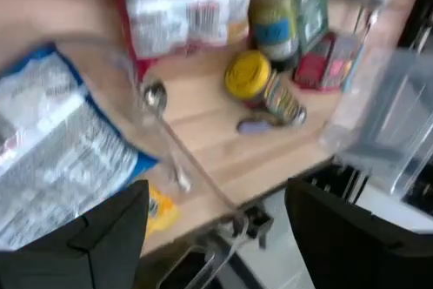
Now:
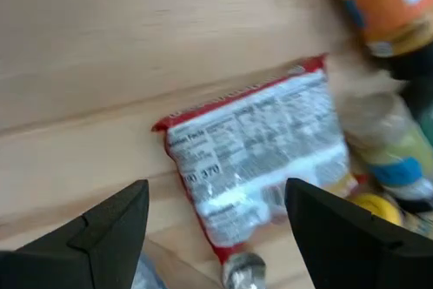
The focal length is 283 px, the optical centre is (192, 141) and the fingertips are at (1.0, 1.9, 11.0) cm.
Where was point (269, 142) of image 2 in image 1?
out of view
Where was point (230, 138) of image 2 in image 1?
out of view
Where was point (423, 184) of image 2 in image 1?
[288, 45]
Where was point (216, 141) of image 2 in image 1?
out of view
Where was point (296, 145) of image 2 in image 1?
out of view
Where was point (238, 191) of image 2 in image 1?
[167, 0]
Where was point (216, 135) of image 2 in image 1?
out of view
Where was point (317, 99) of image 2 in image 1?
out of view
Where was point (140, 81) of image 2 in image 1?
out of view
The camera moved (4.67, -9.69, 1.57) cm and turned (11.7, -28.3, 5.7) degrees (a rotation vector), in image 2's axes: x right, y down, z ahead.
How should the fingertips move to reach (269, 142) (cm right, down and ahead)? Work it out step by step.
Same point in image 1: out of view, so can't triangulate
Depth by eye ≈ 18.8 cm
Right of the camera = (x − centre x) × depth / focal length = (269 − 192) × 18.8 / 283 = 5.1 cm
Down from the camera = (y − centre y) × depth / focal length = (142 − 141) × 18.8 / 283 = 0.1 cm
From the fingertips = (right, down, depth) − fingertips = (5.1, 0.1, 18.8) − (1.0, 1.9, 11.0) = (4.1, -1.8, 7.8) cm
Is that point where the fingertips would close? no
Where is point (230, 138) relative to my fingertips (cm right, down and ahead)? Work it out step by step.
Same point in image 1: out of view, so can't triangulate
Depth by eye ≈ 18.5 cm
Right of the camera = (x − centre x) × depth / focal length = (230 − 192) × 18.5 / 283 = 2.5 cm
Down from the camera = (y − centre y) × depth / focal length = (138 − 141) × 18.5 / 283 = -0.2 cm
From the fingertips = (right, down, depth) − fingertips = (2.5, -0.2, 18.5) − (1.0, 1.9, 11.0) = (1.5, -2.1, 7.5) cm
Is that point where the fingertips would close? no
